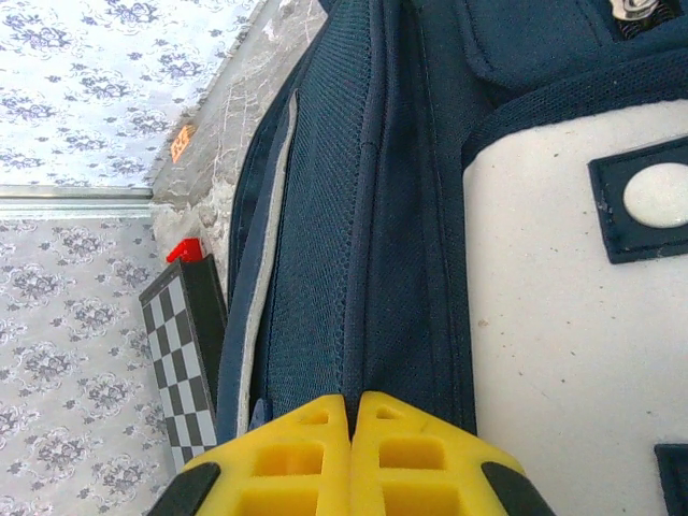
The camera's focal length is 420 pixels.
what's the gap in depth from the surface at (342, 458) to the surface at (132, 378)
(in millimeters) 548 mm
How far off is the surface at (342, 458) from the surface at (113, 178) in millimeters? 702 mm
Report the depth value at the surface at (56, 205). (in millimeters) 619 mm
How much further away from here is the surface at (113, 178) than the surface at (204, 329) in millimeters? 164 mm
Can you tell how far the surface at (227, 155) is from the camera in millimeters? 473 mm
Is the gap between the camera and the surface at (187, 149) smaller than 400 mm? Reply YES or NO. NO
